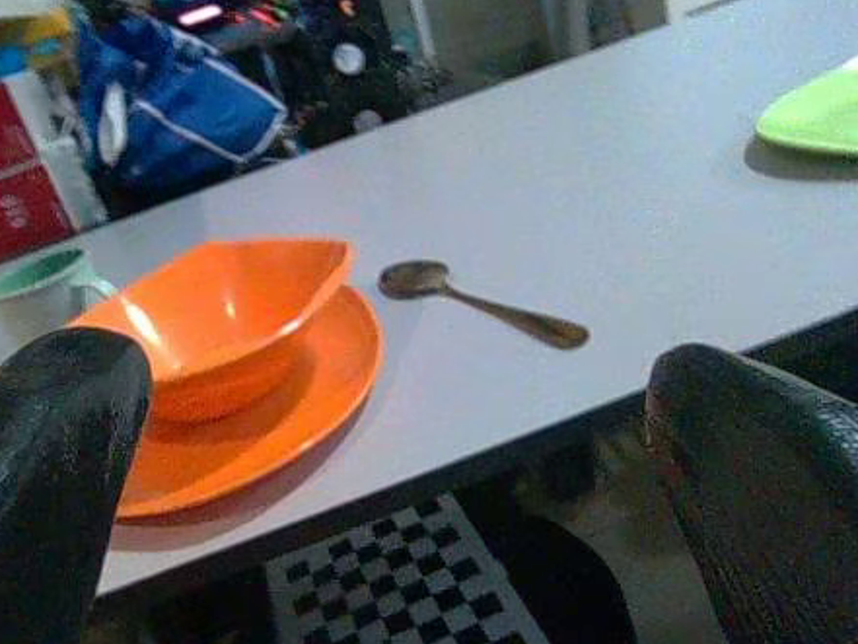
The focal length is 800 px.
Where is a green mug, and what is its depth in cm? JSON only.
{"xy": [45, 292], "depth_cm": 55.2}
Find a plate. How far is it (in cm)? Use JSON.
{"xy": [187, 464], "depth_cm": 41.7}
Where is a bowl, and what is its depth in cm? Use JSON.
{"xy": [218, 318], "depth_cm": 51.5}
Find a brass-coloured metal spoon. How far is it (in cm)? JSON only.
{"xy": [409, 279], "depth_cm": 54.1}
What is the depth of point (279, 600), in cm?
97.9
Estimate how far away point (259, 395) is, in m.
0.441
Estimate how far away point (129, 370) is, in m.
0.096
